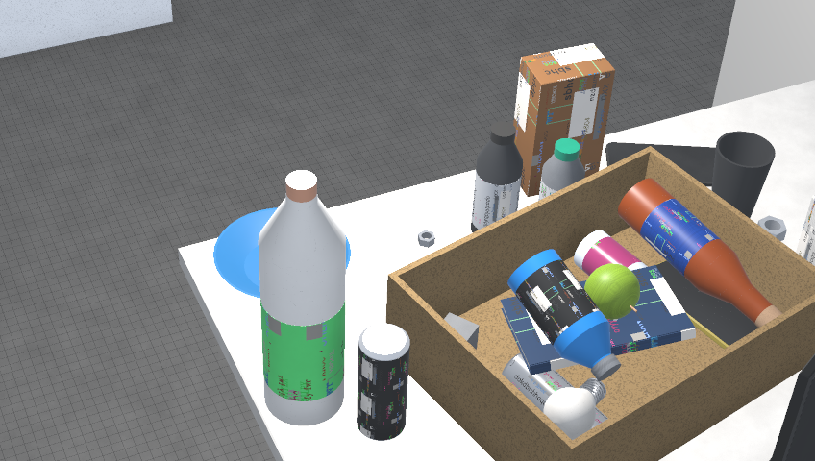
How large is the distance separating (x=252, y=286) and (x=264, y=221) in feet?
0.353

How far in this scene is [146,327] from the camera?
2.569m

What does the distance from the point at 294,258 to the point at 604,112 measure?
571mm

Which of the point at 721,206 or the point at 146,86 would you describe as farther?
the point at 146,86

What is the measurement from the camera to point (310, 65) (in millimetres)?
3186

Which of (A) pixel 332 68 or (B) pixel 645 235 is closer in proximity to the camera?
(B) pixel 645 235

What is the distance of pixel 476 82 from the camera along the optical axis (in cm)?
316.4

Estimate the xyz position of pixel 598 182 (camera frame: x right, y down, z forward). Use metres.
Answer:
(0.228, -0.057, 1.724)

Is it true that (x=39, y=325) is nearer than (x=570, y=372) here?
No

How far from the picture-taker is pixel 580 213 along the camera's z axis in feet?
5.705

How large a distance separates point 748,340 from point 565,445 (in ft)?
0.827

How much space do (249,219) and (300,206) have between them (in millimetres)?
398

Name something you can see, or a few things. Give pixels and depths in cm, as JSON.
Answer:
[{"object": "bottle", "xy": [693, 249], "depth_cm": 164.6}]

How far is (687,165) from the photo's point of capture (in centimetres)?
191.9

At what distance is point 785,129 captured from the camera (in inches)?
78.77

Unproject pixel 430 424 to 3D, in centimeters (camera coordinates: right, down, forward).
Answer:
(2.5, 21.1, 157.7)

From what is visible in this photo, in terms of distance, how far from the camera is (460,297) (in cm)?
167.8

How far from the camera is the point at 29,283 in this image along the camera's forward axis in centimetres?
264.1
